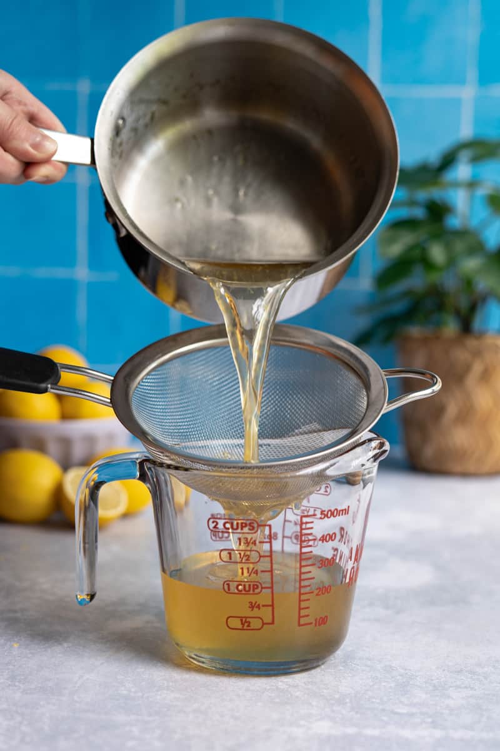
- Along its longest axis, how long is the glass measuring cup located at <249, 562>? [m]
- I'd put the glass measuring cup located at <249, 562> at 0.14 m.
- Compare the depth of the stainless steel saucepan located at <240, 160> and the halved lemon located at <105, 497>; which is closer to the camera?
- The stainless steel saucepan sits closer.
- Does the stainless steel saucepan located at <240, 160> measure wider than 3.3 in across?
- yes
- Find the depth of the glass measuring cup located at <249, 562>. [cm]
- That's 68 cm.
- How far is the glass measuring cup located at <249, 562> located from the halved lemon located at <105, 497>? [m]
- The distance is about 0.26 m.
